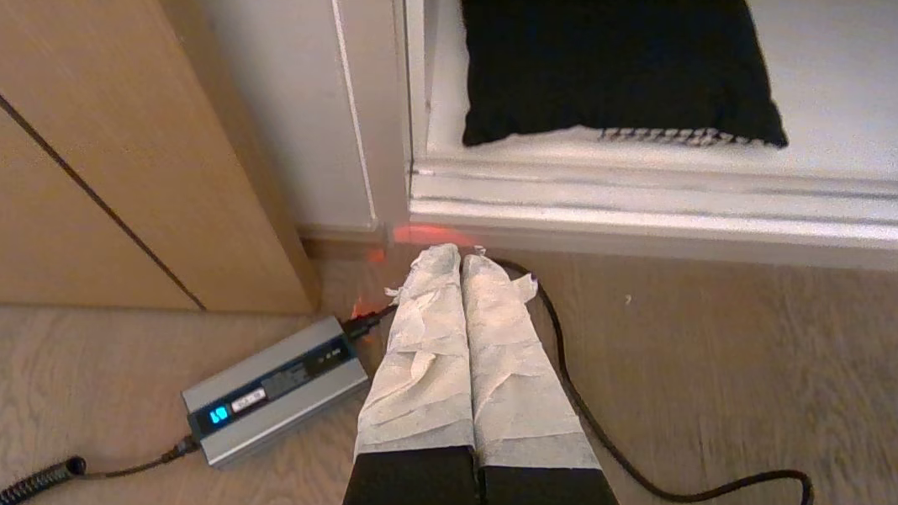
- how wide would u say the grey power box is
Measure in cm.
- 10.7 centimeters
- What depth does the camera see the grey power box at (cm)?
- 70.8 centimeters
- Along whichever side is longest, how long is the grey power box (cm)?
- 22.8 centimeters
